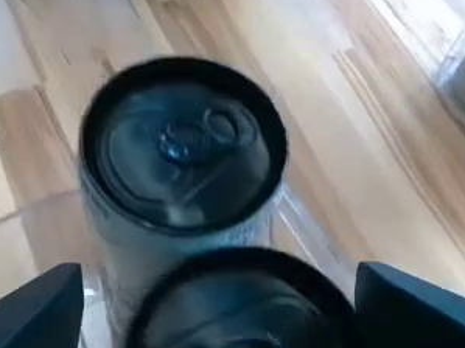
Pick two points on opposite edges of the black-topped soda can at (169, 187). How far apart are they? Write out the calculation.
Actual size ≈ 5.1 cm
Endpoints: (86, 206), (285, 163)
Size in the image = sqrt((285 - 86)^2 + (206 - 163)^2) = 204 px
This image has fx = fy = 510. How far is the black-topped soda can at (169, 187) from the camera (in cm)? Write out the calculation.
Depth = focal length * actual size / size in the image = 510 * 5.1 / 204 = 12.8 cm
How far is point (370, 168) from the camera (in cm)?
32.2
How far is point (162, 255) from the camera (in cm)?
12.3
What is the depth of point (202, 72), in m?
0.136
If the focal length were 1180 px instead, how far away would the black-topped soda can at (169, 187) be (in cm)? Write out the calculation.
Depth = focal length * actual size / size in the image = 1180 * 5.1 / 204 = 29.5 cm
